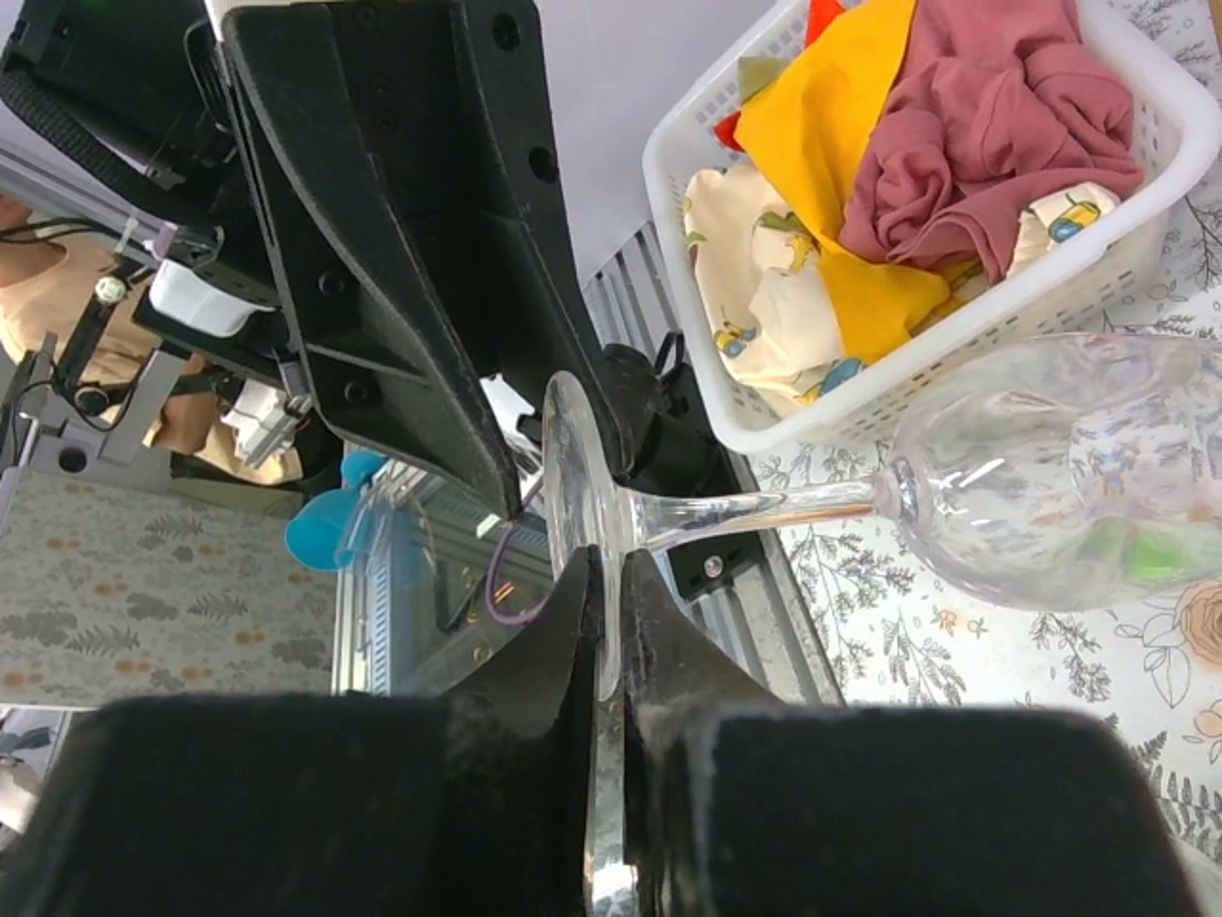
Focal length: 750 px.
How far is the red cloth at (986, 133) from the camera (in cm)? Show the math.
Physical span ≈ 11.7 cm
Endpoints: (883, 118), (1129, 154)
Span in the image = sqrt((1129 - 883)^2 + (154 - 118)^2) = 249 px
Distance from the camera = focal length * physical span / span in the image = 750 * 11.7 / 249 = 35.2 cm
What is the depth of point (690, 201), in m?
0.547
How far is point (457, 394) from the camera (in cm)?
15.9
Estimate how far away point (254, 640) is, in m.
2.114
